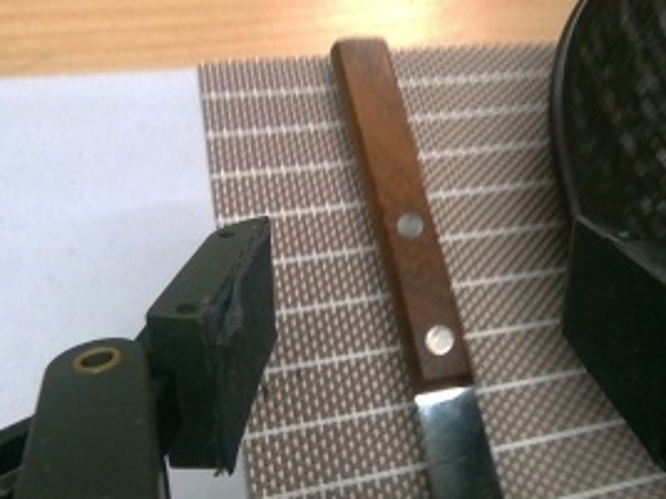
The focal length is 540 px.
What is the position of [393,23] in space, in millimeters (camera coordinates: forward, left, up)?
(195, -22, 82)

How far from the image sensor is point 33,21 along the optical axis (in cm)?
18.2

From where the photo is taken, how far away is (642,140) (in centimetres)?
13.5

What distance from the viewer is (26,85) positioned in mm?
145

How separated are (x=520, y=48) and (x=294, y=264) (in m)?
0.102

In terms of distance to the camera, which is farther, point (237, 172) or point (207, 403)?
point (237, 172)

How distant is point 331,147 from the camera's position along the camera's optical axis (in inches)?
5.66

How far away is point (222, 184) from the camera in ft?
0.448

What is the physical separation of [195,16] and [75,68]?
0.142 ft

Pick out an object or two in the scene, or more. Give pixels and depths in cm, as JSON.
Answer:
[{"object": "knife", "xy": [416, 289], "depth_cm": 11.7}, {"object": "striped placemat", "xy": [336, 448], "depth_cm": 11.3}]

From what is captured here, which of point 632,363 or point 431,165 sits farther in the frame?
point 431,165

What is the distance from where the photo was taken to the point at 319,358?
4.73 inches

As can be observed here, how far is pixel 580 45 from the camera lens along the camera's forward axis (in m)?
0.135

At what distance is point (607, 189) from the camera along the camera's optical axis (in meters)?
0.123

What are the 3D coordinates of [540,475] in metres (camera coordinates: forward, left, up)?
(0.113, -0.045, -0.049)

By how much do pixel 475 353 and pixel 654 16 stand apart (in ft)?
0.371

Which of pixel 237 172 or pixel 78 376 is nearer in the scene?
pixel 78 376

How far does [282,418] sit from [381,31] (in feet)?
0.464
